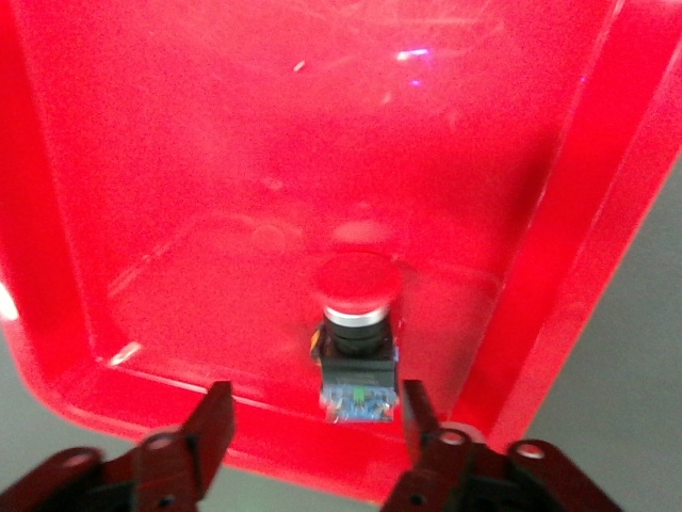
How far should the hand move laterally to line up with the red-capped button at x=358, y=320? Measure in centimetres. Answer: right: 1.6 cm
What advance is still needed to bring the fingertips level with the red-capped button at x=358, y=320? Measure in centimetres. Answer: 1.7 cm
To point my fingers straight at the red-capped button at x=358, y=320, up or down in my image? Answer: up
